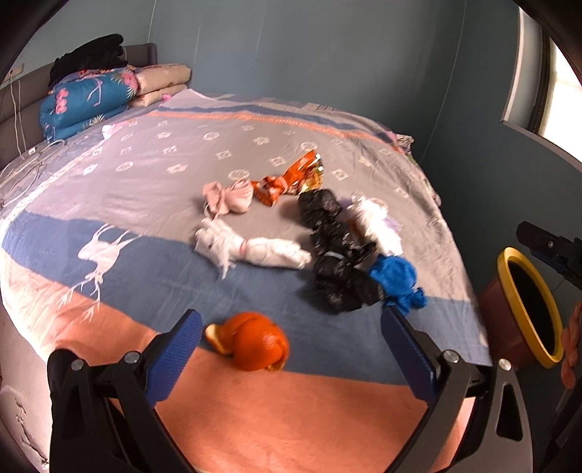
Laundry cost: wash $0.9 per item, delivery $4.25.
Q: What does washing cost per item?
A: Washing costs $0.9 per item.
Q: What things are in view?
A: In view are a bed, several crumpled cloth-like items, folded fabrics, a yellow-rimmed round container and dark gripper jaws.
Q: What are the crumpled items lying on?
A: The crumpled items are lying on a patterned bed cover.
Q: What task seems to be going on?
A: A gripper seems to be picking up small crumpled cloth-like items.
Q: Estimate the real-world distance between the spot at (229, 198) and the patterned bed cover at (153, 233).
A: 12.7cm
